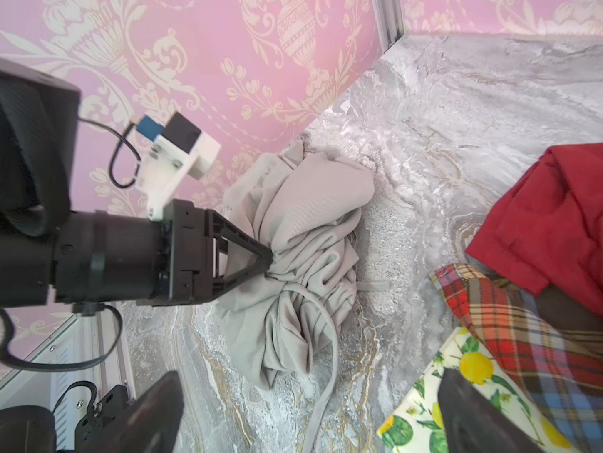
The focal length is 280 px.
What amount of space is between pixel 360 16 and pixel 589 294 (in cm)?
58.8

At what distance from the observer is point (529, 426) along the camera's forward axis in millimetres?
189

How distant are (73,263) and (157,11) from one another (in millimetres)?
382

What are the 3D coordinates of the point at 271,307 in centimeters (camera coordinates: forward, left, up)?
(26.8, 2.8, -7.2)

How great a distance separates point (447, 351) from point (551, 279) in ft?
0.312

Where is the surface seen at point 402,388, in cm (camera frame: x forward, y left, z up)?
(23.6, -8.6, -12.8)

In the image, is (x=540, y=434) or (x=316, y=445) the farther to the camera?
(x=316, y=445)

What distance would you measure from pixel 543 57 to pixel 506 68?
4.2 cm

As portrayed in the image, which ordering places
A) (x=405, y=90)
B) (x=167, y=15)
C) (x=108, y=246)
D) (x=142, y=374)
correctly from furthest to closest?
(x=405, y=90), (x=167, y=15), (x=142, y=374), (x=108, y=246)

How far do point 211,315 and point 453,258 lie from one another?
29.7 centimetres

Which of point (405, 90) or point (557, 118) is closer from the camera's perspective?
point (557, 118)

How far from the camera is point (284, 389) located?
278 mm

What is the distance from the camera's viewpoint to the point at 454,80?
1.386ft

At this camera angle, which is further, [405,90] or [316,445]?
[405,90]

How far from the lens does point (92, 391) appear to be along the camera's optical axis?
37.6cm

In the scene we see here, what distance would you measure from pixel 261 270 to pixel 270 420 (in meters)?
0.136

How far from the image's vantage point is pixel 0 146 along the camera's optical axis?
131 mm

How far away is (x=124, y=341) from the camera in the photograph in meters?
0.415

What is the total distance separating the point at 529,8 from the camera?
412 mm

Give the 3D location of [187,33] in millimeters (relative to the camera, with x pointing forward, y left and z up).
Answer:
(424, 172, 270)

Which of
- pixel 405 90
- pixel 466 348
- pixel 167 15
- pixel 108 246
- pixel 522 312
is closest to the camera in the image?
pixel 108 246

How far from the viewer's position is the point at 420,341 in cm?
25.0

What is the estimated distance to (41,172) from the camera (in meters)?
0.143
